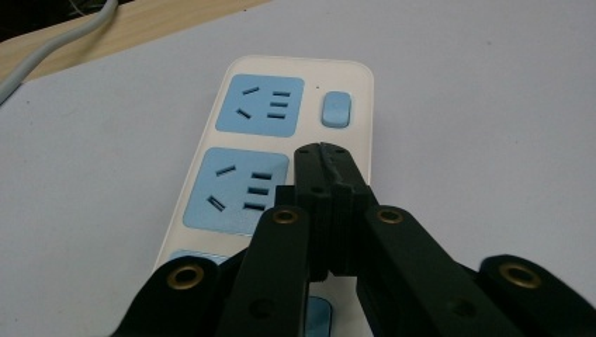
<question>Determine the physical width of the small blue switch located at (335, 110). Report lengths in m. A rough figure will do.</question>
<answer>Looks like 0.01 metres.</answer>
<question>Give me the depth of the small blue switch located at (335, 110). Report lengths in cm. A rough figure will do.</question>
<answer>It's roughly 13 centimetres from the lens.</answer>
